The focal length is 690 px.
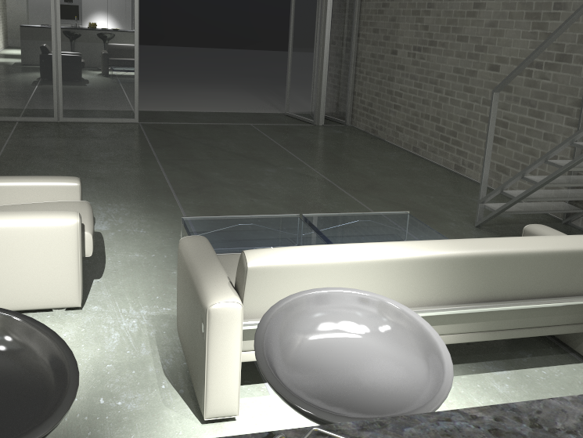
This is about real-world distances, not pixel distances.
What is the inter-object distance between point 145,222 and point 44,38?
16.6 feet

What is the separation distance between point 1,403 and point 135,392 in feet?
5.35

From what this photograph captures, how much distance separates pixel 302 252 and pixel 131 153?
18.0ft

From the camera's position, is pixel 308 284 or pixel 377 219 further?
pixel 377 219

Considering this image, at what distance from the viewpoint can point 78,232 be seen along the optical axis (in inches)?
142

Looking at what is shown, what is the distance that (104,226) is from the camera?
5.18m

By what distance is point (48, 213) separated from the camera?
3576mm

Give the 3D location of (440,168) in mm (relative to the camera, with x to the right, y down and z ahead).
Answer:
(1708, -576, 7954)

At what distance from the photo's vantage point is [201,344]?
2735 millimetres

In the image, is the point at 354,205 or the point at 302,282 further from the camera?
the point at 354,205

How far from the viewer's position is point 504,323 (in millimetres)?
3203

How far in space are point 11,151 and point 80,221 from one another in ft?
14.6

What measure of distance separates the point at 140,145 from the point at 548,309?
6018mm

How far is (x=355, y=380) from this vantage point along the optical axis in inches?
62.4

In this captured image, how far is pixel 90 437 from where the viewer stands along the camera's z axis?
2673 mm

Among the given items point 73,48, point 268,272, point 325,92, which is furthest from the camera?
point 325,92

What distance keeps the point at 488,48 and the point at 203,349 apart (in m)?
5.45

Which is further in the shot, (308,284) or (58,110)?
(58,110)

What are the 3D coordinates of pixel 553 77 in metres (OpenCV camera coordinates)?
(2.33, -1.26, 6.12)

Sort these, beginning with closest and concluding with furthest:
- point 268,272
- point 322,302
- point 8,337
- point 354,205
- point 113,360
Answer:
point 8,337 → point 322,302 → point 268,272 → point 113,360 → point 354,205

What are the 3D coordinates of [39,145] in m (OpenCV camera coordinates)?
(-2.89, -0.84, 7.94)

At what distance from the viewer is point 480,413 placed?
3.78 ft

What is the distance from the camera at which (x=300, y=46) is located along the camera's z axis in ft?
35.6
